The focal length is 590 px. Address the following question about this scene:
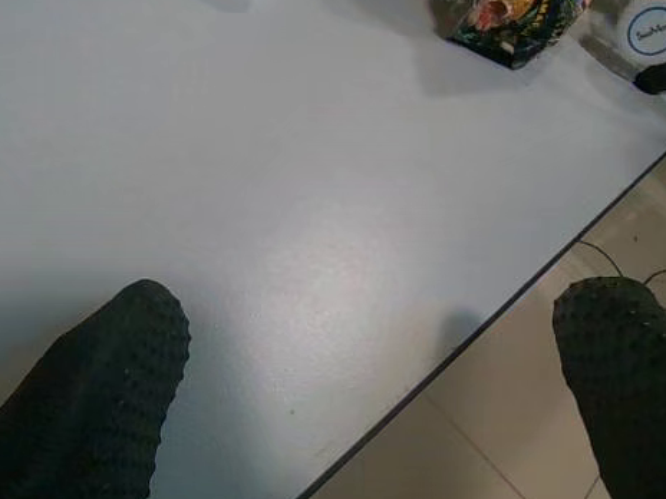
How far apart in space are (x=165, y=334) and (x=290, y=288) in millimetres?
39

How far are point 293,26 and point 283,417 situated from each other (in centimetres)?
11.8

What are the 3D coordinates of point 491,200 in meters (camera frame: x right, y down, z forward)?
(0.044, -0.014, 0.164)

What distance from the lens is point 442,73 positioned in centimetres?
18.9

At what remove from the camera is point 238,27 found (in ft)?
0.54

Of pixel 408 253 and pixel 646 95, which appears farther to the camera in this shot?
pixel 646 95

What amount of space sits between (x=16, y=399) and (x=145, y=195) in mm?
65

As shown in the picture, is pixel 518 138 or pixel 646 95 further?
pixel 646 95

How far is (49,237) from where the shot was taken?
110 millimetres

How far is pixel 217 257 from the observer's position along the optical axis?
0.394ft

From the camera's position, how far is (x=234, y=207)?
129 mm

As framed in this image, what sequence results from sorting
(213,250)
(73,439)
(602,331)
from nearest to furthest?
(73,439)
(602,331)
(213,250)

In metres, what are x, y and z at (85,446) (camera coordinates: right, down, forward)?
(-0.027, 0.021, 0.062)

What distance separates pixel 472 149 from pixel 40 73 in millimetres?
116

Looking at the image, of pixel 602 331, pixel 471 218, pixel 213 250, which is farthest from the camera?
pixel 471 218

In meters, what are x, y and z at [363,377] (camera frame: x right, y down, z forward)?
(0.006, 0.026, 0.117)

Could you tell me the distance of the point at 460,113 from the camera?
182mm

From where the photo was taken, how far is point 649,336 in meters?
0.08

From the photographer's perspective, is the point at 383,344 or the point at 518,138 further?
the point at 518,138

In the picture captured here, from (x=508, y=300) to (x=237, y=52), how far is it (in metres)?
0.10

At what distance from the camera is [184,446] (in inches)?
3.79

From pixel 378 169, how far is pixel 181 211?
54mm

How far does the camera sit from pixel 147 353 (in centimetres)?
8.0
